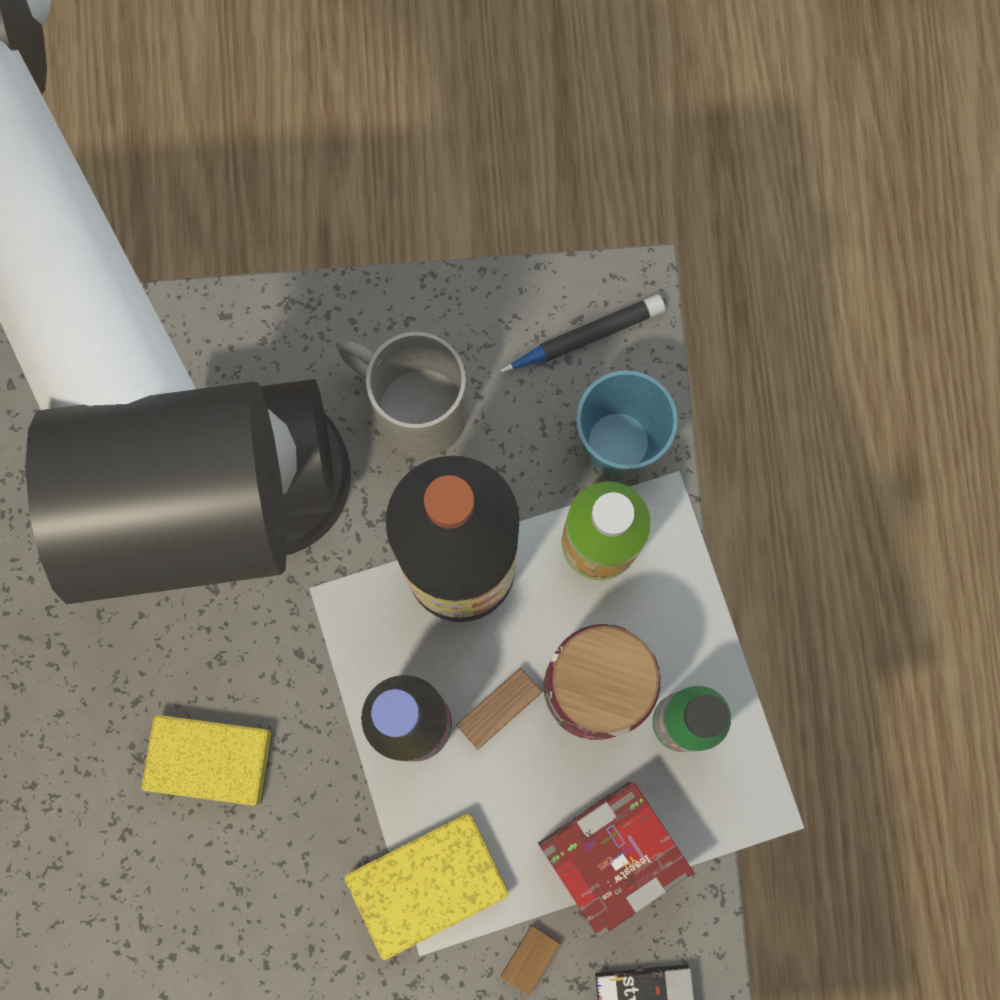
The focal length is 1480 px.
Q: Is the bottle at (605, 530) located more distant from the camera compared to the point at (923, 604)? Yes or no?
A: No.
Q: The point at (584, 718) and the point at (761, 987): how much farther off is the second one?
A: Roughly 677 millimeters.
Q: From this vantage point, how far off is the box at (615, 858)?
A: Roughly 1094 millimeters.
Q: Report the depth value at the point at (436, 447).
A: Roughly 1194 millimeters.
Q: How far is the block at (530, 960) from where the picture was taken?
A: Roughly 1133 millimeters.
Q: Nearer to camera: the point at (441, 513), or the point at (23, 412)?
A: The point at (441, 513).
